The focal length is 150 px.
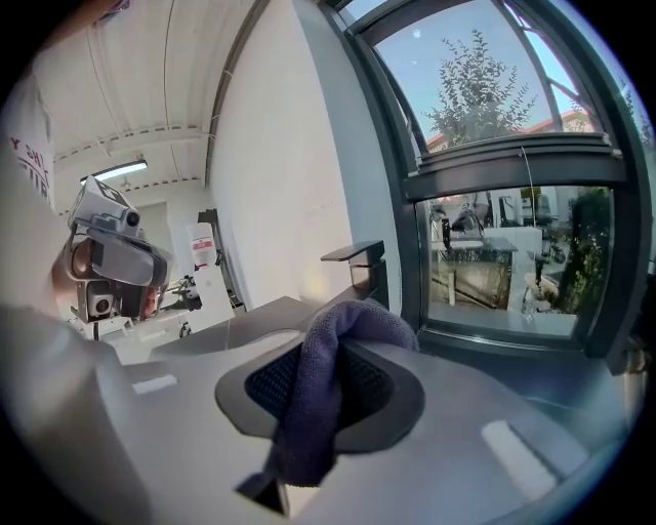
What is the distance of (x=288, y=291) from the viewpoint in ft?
2.221

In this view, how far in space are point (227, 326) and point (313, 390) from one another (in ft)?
1.443

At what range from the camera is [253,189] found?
0.739m

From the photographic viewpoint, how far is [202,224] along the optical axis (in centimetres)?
137.5

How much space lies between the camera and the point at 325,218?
38.1 centimetres

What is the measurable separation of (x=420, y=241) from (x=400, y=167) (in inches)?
11.33

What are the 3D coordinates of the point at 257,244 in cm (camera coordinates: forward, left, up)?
(86.9, 39.7, 8.9)

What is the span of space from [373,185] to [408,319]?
49.8 centimetres

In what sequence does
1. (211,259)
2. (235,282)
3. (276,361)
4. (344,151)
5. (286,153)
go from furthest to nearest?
(235,282) > (211,259) > (286,153) > (344,151) > (276,361)

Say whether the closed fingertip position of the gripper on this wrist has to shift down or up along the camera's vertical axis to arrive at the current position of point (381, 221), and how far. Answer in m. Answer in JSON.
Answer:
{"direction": "up", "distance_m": 0.158}

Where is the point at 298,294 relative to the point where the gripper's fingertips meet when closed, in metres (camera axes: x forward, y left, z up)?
(0.499, 0.098, -0.088)

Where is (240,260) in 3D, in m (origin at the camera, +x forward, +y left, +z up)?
(1.446, 0.852, -0.013)

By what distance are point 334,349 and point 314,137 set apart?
0.442m

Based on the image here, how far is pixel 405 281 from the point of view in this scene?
50.1cm

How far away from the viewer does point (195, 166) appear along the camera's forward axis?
2.401 metres

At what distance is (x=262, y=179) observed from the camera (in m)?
0.630

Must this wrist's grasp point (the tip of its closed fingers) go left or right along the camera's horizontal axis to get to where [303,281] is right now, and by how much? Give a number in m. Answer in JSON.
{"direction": "left", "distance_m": 0.069}

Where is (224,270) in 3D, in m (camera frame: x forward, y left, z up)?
(3.013, 2.167, -0.229)

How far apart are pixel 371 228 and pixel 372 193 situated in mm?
96

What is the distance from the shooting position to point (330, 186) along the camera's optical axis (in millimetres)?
340

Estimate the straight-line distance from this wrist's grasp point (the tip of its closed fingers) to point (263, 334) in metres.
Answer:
0.309

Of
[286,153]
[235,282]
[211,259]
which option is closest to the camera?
[286,153]

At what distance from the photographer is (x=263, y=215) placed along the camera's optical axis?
70.0cm

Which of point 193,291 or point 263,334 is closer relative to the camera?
point 263,334

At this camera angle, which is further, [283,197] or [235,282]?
[235,282]

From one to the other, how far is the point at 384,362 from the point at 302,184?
1.474 ft

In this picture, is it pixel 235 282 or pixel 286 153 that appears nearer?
pixel 286 153
